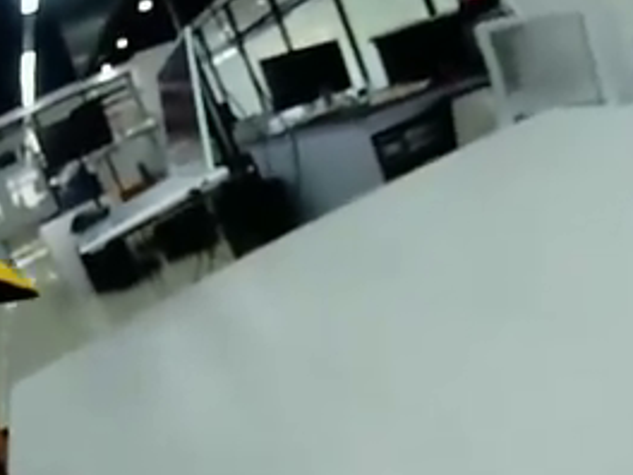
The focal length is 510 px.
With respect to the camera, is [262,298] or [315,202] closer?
[262,298]

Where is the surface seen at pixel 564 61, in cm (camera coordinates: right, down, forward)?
(86.9, -62.9, 155.2)

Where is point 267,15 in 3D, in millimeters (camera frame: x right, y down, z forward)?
(-459, -2192, 4642)

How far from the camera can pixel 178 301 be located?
0.637 meters

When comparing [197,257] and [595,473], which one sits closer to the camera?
[595,473]

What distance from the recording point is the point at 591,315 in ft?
1.049

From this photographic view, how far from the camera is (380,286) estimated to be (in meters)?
0.481

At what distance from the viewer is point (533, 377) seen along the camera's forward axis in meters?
0.282

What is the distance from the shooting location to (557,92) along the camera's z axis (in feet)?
5.372

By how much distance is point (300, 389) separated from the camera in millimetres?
358

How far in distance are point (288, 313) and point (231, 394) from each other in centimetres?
12.9

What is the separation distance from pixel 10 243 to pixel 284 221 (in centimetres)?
338.3

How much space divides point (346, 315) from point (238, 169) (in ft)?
1.621

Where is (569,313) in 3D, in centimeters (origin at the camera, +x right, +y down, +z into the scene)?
(18.3, 5.1, 33.1)

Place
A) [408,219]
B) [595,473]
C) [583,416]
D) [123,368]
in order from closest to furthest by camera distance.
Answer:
[595,473] < [583,416] < [123,368] < [408,219]

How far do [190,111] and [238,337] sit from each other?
0.463 m

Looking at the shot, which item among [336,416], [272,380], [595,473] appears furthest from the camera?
[272,380]

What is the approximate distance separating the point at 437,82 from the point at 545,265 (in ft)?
7.419

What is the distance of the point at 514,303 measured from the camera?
0.372 m

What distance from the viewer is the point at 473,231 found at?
536 mm

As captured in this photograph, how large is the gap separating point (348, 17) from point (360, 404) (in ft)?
13.552

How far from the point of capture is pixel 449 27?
120.28 inches
